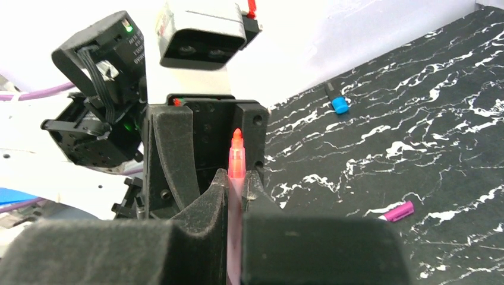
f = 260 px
[request] Imagine someone sliding the magenta cap at column 397, row 211 over to the pink pen at column 237, row 155. Right or left, in the image?
[reply] left
[request] If the robot picked up the pink pen at column 237, row 155 and carried it over to the magenta cap at column 397, row 211, would it move up or down in the image?
[reply] down
[request] camera-relative depth of the pink pen at column 237, row 155 versus the magenta cap at column 397, row 211: farther or closer?
[reply] closer
